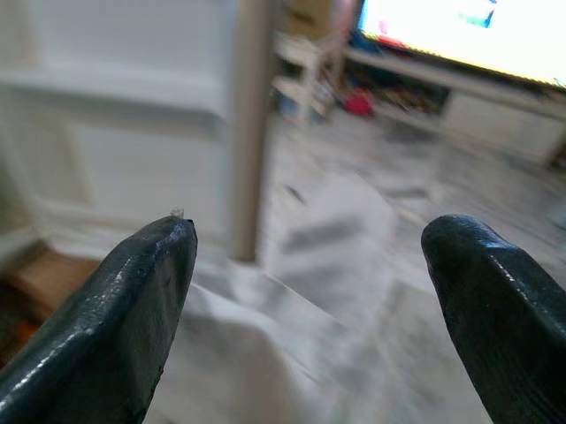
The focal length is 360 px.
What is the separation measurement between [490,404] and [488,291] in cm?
2.6

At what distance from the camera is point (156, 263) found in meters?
0.07

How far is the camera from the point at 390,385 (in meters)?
0.87

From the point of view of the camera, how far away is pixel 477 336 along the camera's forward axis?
0.08m

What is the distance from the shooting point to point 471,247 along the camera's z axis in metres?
0.08

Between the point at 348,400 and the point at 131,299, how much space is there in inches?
35.74

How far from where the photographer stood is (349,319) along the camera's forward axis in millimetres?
994

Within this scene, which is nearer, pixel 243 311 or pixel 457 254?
pixel 457 254

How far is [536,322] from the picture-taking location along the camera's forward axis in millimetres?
61

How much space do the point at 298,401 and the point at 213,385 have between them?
20.1 cm

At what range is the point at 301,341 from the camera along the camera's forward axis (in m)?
0.93

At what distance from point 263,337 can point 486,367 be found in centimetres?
89.9

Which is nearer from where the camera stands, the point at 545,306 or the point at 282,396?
the point at 545,306

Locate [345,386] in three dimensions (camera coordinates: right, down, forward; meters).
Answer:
(0.144, 0.431, 0.858)

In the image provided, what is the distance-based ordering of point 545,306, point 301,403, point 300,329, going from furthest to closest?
1. point 300,329
2. point 301,403
3. point 545,306

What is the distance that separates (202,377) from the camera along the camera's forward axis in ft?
2.75

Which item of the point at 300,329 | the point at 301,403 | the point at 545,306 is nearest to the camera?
the point at 545,306

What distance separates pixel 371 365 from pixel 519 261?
3.064ft

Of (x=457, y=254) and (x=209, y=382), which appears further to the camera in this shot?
(x=209, y=382)

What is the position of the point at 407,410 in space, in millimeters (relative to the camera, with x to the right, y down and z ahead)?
(286, 476, 836)

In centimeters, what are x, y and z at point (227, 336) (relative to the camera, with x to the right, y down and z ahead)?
(-14.7, 32.8, 91.0)

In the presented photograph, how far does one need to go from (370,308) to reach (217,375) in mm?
460

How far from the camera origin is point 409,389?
0.87 meters
